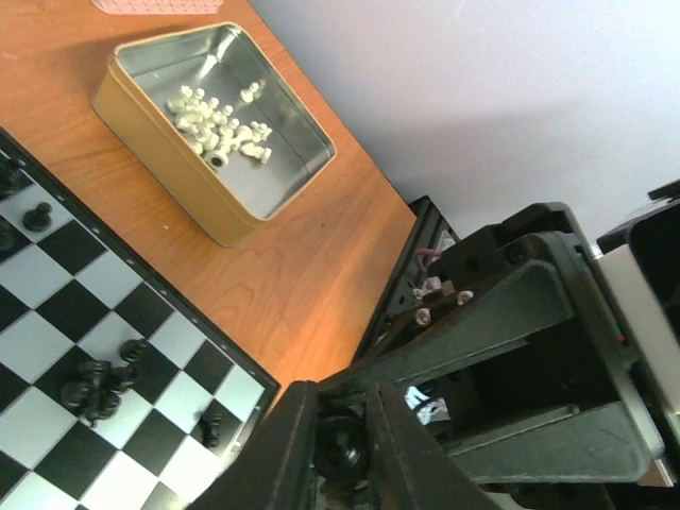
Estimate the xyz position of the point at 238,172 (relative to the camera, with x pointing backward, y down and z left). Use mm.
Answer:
(-437, -88, 103)

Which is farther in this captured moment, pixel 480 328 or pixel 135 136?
pixel 135 136

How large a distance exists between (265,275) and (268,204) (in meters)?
0.084

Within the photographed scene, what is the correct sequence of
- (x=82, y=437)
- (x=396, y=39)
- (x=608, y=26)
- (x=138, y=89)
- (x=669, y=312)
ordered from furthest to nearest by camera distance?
(x=396, y=39), (x=608, y=26), (x=138, y=89), (x=82, y=437), (x=669, y=312)

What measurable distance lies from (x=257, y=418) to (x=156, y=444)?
0.266 feet

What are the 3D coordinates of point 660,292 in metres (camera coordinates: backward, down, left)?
(-0.108, 0.010, -0.085)

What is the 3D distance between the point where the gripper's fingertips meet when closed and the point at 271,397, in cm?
26.9

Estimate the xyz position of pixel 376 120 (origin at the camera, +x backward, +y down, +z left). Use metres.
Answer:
(-0.684, -0.223, -0.066)

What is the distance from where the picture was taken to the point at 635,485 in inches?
4.86

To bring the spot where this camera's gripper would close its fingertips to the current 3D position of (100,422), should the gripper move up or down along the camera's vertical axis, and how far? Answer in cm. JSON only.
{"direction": "down", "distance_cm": 6.7}

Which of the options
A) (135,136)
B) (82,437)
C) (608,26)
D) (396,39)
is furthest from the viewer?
(396,39)

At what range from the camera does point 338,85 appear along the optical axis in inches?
26.52

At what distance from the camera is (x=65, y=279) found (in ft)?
0.884

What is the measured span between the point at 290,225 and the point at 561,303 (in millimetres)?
368

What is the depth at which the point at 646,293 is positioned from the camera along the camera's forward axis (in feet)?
0.374

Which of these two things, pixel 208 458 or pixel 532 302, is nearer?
pixel 532 302

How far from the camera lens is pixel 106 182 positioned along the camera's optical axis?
0.334 metres

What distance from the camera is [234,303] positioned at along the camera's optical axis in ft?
1.226

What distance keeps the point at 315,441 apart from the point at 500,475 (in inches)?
2.49

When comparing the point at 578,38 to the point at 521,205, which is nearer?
the point at 578,38

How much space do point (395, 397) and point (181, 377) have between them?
10.15 inches

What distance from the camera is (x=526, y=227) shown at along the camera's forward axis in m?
0.146

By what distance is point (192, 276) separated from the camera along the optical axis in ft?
1.164

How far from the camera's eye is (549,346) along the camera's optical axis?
127mm

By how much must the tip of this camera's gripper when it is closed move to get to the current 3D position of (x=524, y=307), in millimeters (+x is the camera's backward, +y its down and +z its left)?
(-22, -20, -52)

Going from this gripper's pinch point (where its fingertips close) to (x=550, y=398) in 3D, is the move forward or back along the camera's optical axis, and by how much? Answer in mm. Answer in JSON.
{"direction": "forward", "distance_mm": 34}

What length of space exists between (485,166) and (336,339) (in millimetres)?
399
